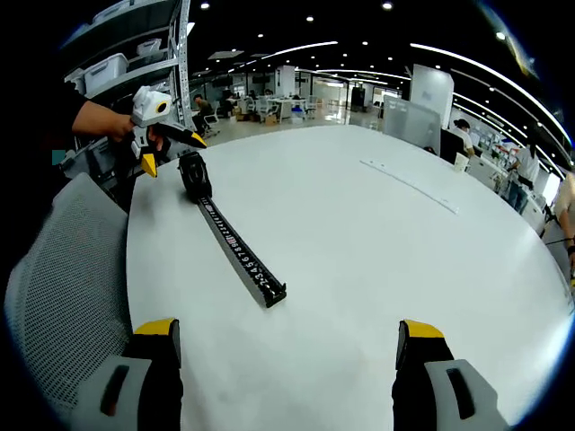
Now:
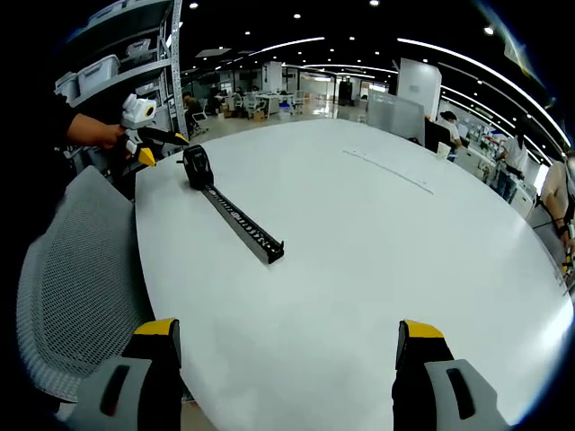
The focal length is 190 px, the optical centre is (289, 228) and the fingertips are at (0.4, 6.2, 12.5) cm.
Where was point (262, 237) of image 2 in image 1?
[261, 273]
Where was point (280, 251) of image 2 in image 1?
[281, 294]
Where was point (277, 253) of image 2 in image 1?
[277, 297]
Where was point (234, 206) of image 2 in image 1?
[231, 228]
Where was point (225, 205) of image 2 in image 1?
[220, 225]
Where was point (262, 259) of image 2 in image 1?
[259, 302]
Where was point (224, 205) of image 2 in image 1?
[219, 225]
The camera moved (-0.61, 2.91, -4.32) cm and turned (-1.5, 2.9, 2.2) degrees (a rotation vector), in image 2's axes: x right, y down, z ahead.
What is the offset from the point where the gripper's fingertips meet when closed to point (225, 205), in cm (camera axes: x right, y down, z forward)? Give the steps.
Match in image 1: (220, 225)
Lens distortion: small
With the camera's turn undone = (220, 225) rotated by (1.5, -2.9, -2.2) degrees = (209, 223)
Disparity in y = 223 − 205 = 18 px
Pixels from centre = 223 − 228 = -5 px
Depth = (focal length × move down − pixels from centre × move ahead) / disparity = (190 × 2.91 − (-5) × (-4.32)) / 18 = (552.9 − 21.6) / 18 = 531.3 / 18 = 29.5 cm
Right of the camera ≈ -10.5 cm
Down from the camera ≈ -3.8 cm
Offset = (right, down, depth) − fingertips = (-10.5, -3.8, 29.5) − (0.4, 6.2, 12.5) = (-10.9, -10.0, 17.0) cm
Between the fingers? no
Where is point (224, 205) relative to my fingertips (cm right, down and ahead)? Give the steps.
Match in image 1: (219, 225)
Lens distortion: small
With the camera's turn undone = (219, 225) rotated by (1.5, -2.9, -2.2) degrees = (208, 223)
Disparity in y = 223 − 205 = 18 px
Pixels from centre = 223 − 228 = -5 px
Depth = (focal length × move down − pixels from centre × move ahead) / disparity = (190 × 2.91 − (-5) × (-4.32)) / 18 = (552.9 − 21.6) / 18 = 531.3 / 18 = 29.5 cm
Right of the camera ≈ -10.6 cm
Down from the camera ≈ -3.8 cm
Offset = (right, down, depth) − fingertips = (-10.6, -3.8, 29.5) − (0.4, 6.2, 12.5) = (-11.0, -10.0, 17.0) cm
Between the fingers? no
